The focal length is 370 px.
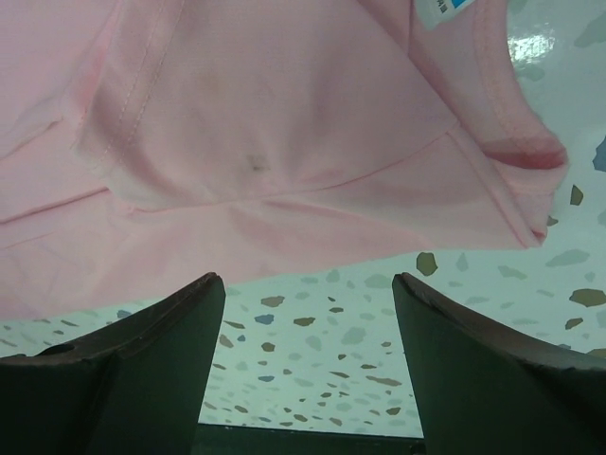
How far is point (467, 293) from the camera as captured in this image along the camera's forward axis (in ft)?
0.78

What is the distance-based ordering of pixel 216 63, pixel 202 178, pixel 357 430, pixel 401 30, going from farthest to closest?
pixel 357 430 > pixel 202 178 > pixel 216 63 > pixel 401 30

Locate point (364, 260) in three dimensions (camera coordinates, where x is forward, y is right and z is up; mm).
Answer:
(231, 33, -17)

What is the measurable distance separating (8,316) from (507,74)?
47.1cm

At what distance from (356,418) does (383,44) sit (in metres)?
0.37

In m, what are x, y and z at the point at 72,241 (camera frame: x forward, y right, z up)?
(0.269, -0.174, -0.006)

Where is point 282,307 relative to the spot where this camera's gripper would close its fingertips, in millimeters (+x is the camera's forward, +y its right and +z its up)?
(132, -20, -38)

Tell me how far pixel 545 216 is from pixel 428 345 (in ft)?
0.35

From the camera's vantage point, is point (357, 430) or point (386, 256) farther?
point (357, 430)

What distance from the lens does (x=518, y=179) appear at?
6.28 inches

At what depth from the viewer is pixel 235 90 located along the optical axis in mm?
172

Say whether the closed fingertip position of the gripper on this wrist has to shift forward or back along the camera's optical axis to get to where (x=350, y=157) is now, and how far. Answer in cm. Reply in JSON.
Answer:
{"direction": "forward", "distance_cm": 3.6}

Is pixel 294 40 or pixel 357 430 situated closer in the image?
pixel 294 40

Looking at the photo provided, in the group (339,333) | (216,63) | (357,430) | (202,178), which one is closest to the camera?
(216,63)

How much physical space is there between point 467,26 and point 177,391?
15.8 cm

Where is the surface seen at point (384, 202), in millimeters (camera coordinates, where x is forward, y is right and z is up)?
(194, 39, 16)

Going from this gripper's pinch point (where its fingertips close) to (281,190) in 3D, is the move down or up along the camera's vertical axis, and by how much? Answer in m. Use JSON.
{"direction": "up", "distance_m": 0.042}

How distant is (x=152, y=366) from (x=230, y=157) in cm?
13.2

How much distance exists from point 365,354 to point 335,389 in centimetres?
7.4

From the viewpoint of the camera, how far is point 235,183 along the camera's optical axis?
0.673ft

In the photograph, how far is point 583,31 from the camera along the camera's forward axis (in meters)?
0.13

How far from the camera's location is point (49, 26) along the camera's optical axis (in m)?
0.17

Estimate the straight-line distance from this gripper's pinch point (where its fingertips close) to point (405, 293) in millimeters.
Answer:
40

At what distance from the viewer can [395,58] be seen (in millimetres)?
150

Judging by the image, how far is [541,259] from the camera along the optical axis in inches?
8.19

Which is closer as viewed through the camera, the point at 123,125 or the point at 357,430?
the point at 123,125

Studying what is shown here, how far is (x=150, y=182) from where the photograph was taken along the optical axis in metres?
0.19
